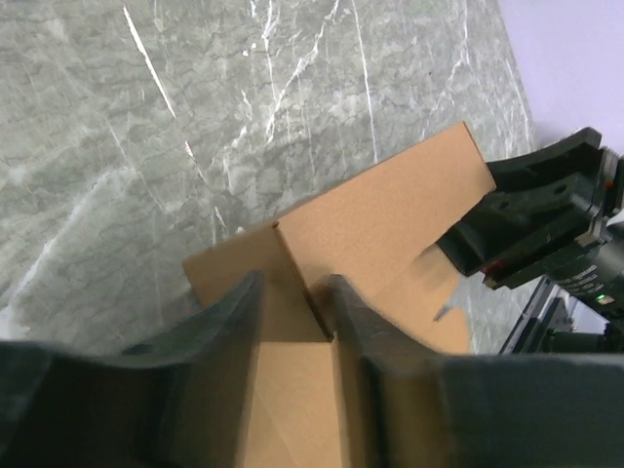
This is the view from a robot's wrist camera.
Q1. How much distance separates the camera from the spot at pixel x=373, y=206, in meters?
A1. 0.177 meters

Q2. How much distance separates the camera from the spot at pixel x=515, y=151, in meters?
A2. 0.545 meters

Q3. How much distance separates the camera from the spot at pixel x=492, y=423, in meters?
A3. 0.030 meters

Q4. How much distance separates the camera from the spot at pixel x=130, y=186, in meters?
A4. 0.195 meters

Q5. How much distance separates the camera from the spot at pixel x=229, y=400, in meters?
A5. 0.100 meters

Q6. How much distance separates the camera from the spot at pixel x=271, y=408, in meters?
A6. 0.229 meters

